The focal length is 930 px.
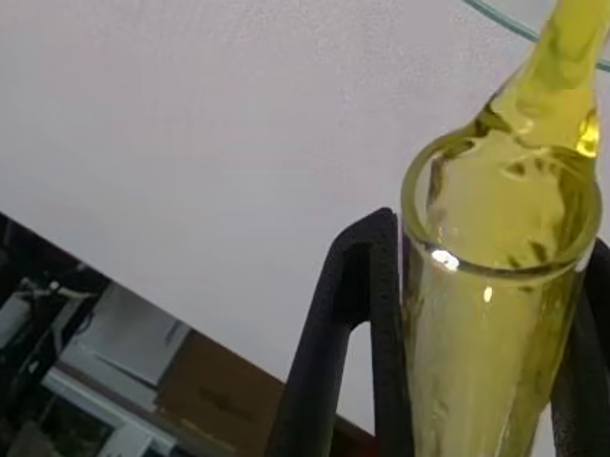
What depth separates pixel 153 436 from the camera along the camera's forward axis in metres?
2.84

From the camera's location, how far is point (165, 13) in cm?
25.0

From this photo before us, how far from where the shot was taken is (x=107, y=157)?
0.36 m

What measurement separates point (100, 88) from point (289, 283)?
0.11 m

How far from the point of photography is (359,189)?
0.27 meters

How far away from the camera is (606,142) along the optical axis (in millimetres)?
196

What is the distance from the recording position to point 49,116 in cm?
35.1

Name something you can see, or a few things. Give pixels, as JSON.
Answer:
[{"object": "beaker", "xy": [489, 12]}]

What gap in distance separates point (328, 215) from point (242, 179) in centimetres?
3.1

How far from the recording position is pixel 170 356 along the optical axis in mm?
2734

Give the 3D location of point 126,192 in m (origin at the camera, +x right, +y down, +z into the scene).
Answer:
(-0.069, -0.014, 0.377)

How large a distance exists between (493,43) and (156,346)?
261.9 centimetres

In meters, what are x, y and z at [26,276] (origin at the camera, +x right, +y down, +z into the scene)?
(-0.409, 0.073, 1.429)

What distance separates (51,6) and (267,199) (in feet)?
0.29

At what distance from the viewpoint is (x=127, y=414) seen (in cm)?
275.2
